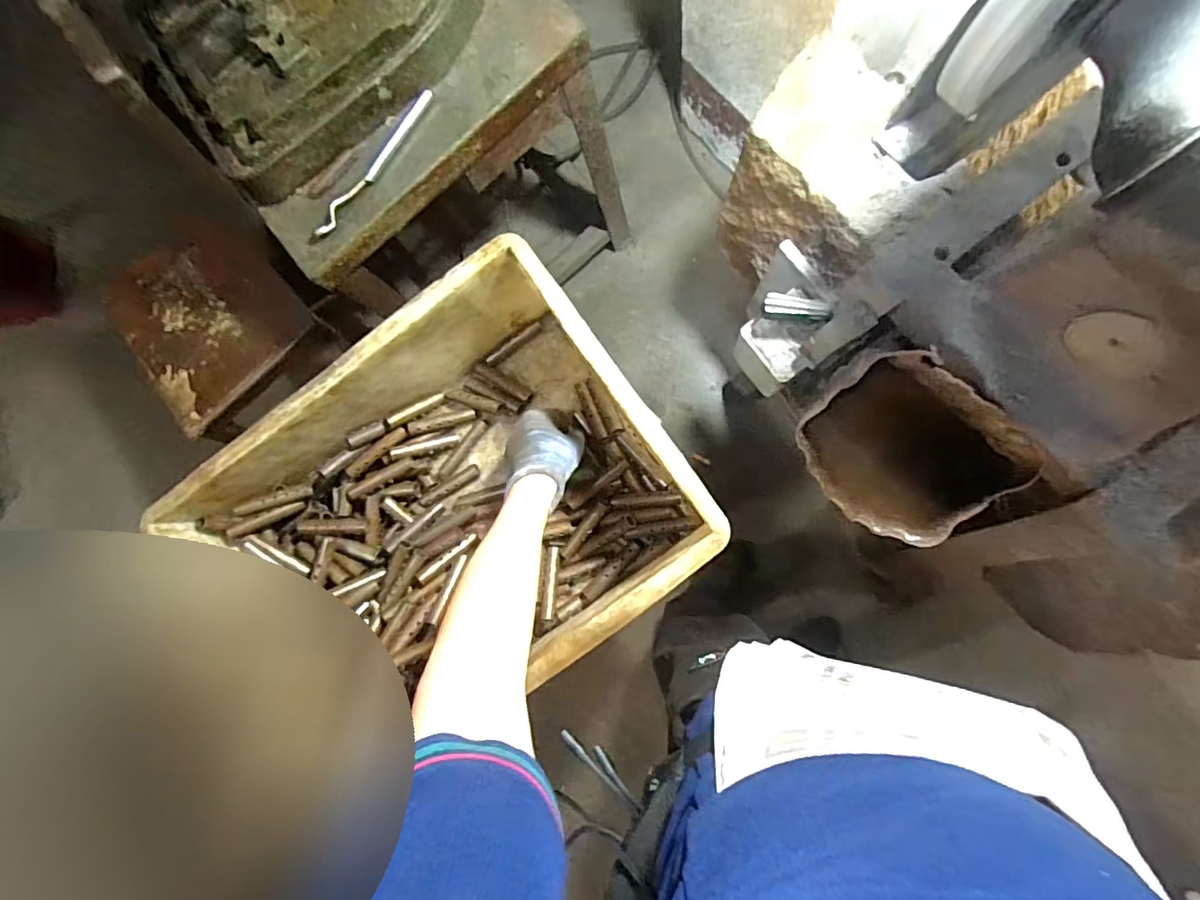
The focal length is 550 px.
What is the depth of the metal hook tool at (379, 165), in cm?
74.1
